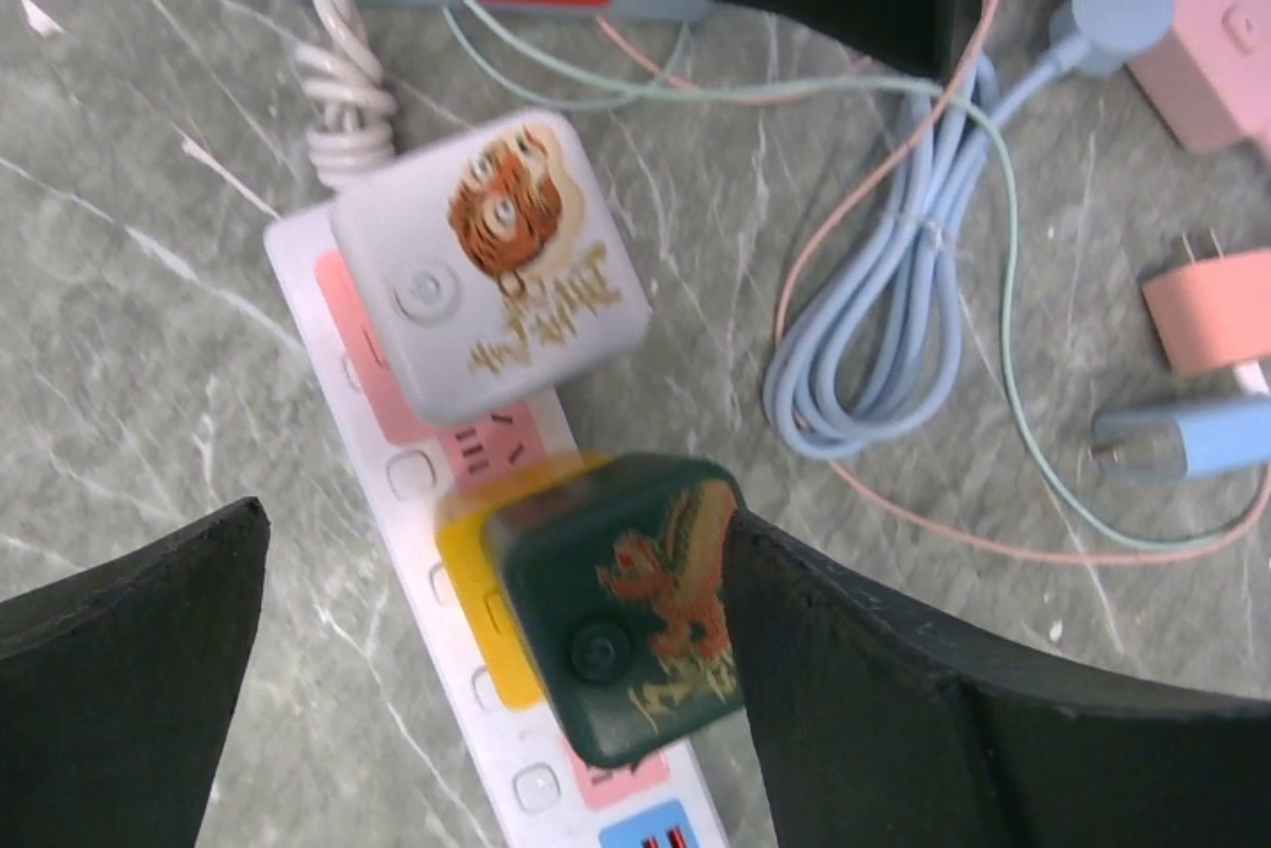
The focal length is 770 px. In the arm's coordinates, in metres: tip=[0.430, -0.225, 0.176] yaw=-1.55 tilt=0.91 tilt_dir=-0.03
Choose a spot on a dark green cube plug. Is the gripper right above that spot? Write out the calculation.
Dark green cube plug: at (608, 546)
Spot straight below the gripper: (485, 486)
Gap right in the image ≈ 0.024 m
Gap up in the image ≈ -0.007 m
Image right, in the arm's axes = (cos(yaw), sin(yaw)) = (cos(-1.55), sin(-1.55)) = (0.021, -1.000)
Image up, in the arm's axes = (-sin(yaw), cos(yaw)) = (1.000, 0.021)
Move = gap right * image right + gap up * image up = 0.024 * (0.021, -1.000) + (-0.007) * (1.000, 0.021) = (-0.006, -0.024) m
New position = tip + move = (0.430, -0.225) + (-0.006, -0.024) = (0.424, -0.249) m
Distance to move = sqrt((-0.006)^2 + (-0.024)^2) = 0.025 m
Lined up (within 0.02 m)? 0.025 >= 0.02, so no
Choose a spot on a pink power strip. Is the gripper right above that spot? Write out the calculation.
Pink power strip: at (1206, 75)
Spot straight below the gripper: (485, 486)
Gap right in the image ≈ 0.280 m
Gap up in the image ≈ 0.162 m
Image right, in the arm's axes = (cos(yaw), sin(yaw)) = (cos(-1.55), sin(-1.55)) = (0.021, -1.000)
Image up, in the arm's axes = (-sin(yaw), cos(yaw)) = (1.000, 0.021)
Move = gap right * image right + gap up * image up = 0.280 * (0.021, -1.000) + 0.162 * (1.000, 0.021) = (0.168, -0.277) m
New position = tip + move = (0.430, -0.225) + (0.168, -0.277) = (0.598, -0.502) m
Distance to move = sqrt(0.168^2 + (-0.277)^2) = 0.324 m
Lined up (within 0.02 m)? 0.324 >= 0.02, so no
